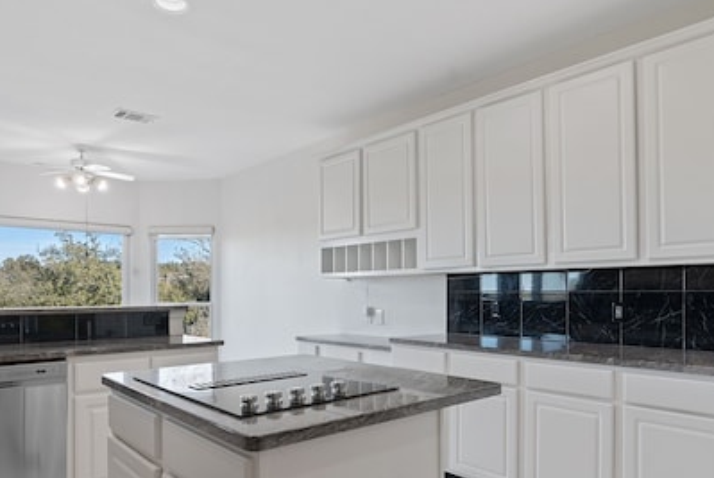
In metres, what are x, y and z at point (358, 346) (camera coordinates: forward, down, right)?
(3.88, 0.80, 0.01)

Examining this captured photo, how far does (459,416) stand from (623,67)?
206 centimetres

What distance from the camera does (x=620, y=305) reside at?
304 cm

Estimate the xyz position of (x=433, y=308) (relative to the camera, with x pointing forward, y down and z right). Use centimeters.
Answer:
(404, 54, 58)

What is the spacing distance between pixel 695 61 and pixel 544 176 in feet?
2.74

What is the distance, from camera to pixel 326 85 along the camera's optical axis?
382cm

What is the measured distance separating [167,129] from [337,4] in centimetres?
244

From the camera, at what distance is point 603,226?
2802 mm

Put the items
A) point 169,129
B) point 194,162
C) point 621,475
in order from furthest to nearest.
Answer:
point 194,162 → point 169,129 → point 621,475

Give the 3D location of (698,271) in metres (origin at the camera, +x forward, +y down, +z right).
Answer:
(2.77, 0.17, 1.72)

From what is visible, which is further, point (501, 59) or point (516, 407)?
point (501, 59)

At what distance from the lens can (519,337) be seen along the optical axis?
346 centimetres

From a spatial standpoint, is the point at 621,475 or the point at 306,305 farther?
the point at 306,305

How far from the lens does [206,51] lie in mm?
3242

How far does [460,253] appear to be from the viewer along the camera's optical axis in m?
3.46

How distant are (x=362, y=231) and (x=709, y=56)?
2.39 metres

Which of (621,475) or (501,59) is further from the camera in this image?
(501,59)

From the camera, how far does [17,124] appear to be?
4423 mm

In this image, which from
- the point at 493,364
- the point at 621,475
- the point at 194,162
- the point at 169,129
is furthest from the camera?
the point at 194,162

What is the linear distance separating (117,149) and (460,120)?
11.2ft

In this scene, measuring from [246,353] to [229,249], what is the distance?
49.0 inches

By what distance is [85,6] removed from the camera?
8.91 feet

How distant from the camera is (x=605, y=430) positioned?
2.51m
